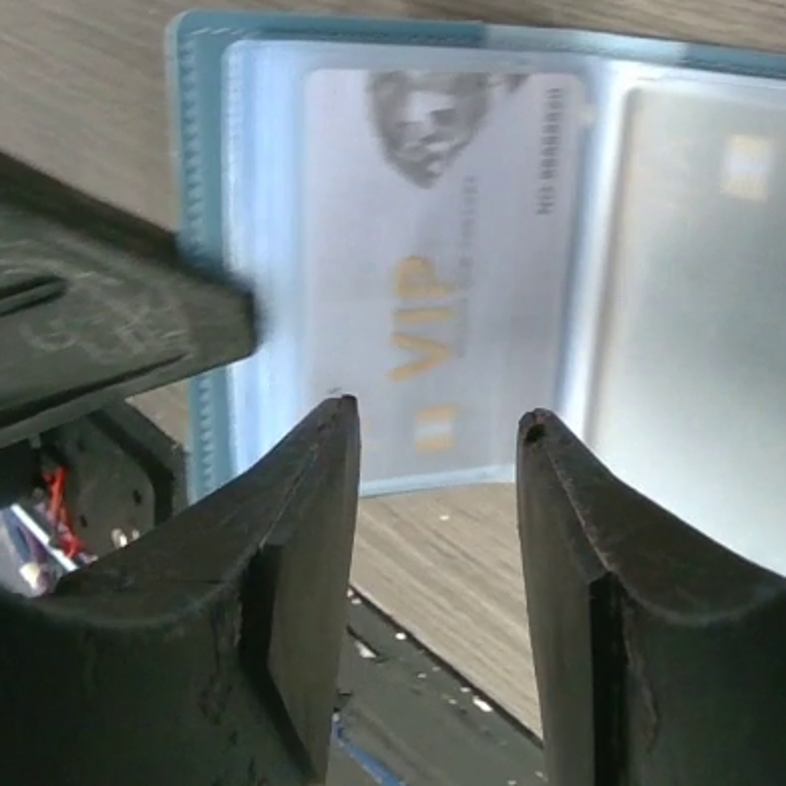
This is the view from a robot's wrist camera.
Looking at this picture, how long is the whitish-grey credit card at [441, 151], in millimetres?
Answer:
86
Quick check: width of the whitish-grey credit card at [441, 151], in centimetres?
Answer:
5.4
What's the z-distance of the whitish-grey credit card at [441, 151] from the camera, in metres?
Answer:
0.164
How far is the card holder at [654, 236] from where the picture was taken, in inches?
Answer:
6.7
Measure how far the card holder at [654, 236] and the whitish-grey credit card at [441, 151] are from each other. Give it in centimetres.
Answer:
4.5
